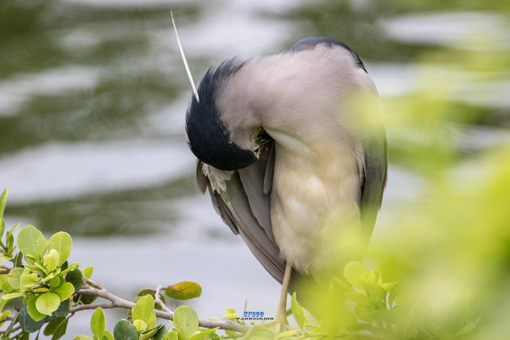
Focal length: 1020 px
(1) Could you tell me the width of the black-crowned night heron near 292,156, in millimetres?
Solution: 240 millimetres
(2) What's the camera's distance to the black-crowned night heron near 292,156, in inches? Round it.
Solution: 51 inches
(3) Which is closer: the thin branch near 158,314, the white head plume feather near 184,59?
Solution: the thin branch
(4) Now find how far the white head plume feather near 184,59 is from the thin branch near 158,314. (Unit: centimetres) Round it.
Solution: 33 centimetres
